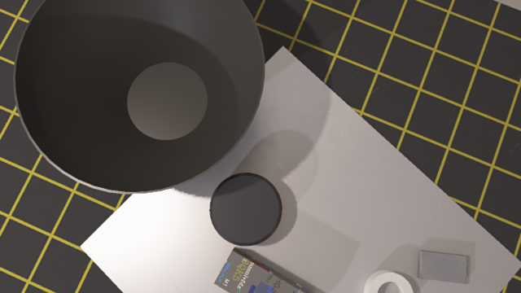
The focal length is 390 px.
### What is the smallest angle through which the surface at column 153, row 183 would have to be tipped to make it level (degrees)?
65

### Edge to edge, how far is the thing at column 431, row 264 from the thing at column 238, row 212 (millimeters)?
173

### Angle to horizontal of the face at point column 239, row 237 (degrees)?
0

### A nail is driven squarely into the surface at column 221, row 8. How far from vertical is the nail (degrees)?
63

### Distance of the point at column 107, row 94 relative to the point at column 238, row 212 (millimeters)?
217

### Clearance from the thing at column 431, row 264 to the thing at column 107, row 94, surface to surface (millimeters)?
264

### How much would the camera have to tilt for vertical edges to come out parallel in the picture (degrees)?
81

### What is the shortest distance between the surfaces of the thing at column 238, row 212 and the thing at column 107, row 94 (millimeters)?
47

